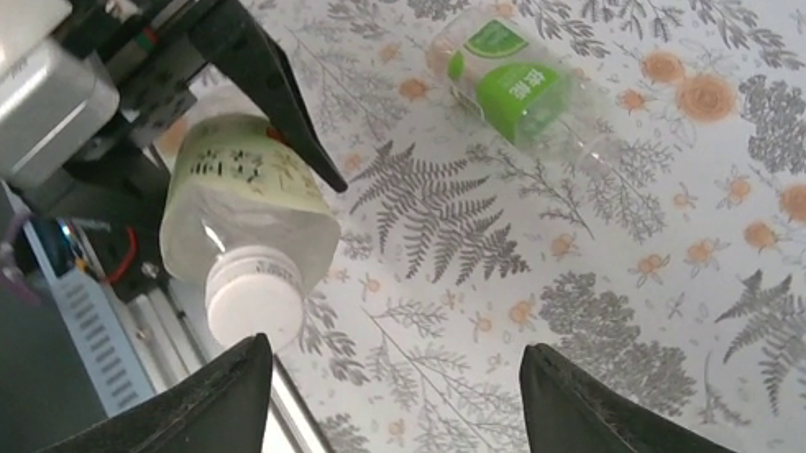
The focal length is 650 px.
Q1. Which is nearer to the fingers' tips: the green-label bottle at (x=517, y=82) or the white cap at (x=255, y=312)?
A1. The closer one is the white cap.

